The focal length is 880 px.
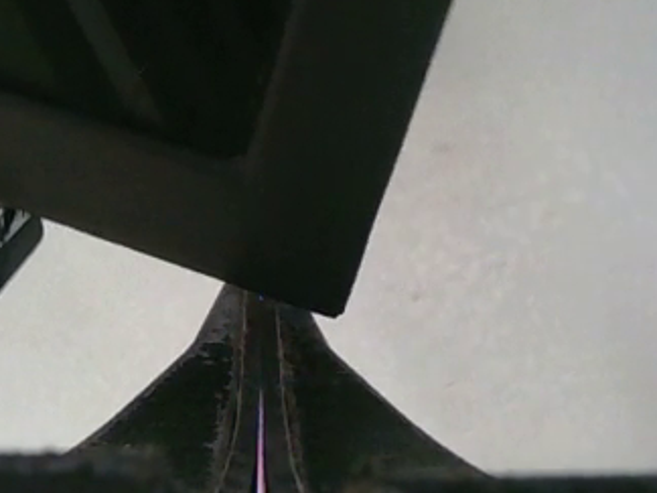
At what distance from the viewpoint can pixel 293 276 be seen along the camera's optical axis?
0.397 ft

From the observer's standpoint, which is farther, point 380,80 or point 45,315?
point 45,315

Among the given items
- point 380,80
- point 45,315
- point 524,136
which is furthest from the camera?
point 45,315

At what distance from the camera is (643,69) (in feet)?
0.65

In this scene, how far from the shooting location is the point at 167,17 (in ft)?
0.38

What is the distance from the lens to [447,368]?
24.6 centimetres

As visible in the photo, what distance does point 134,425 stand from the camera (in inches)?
3.35

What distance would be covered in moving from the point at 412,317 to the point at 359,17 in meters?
0.14

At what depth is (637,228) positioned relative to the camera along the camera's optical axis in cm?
21.6

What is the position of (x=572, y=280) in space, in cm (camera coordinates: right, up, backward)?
(6.1, -0.8, -22.6)

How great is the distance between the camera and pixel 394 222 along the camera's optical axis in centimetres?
22.6

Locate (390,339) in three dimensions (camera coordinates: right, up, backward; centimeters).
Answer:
(1.6, -2.5, -24.4)

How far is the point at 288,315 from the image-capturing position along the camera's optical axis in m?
0.12

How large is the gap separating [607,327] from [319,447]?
167 mm

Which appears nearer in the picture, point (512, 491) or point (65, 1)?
point (512, 491)

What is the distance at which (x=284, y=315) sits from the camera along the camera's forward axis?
11.9cm

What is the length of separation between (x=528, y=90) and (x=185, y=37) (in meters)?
0.11

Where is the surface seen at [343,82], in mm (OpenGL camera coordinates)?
(2, 21, -111)

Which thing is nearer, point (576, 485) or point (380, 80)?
point (576, 485)

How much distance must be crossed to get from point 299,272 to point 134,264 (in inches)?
5.33

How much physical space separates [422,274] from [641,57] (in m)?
0.08

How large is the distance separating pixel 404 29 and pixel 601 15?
0.334 ft

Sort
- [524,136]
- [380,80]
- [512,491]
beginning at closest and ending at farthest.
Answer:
[512,491] < [380,80] < [524,136]
